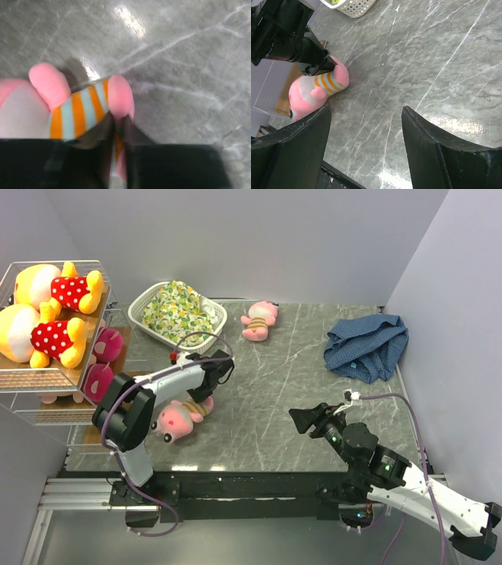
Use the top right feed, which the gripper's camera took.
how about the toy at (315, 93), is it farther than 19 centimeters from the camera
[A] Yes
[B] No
[A]
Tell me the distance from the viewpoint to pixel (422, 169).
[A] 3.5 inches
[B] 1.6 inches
[A]
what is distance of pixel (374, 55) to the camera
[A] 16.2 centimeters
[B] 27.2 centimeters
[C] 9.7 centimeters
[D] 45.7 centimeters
[D]
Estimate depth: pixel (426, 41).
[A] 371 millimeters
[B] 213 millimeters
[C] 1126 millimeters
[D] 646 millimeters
[A]
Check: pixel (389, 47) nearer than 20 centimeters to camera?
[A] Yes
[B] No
[B]
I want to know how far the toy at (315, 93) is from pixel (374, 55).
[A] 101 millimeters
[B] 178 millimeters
[B]
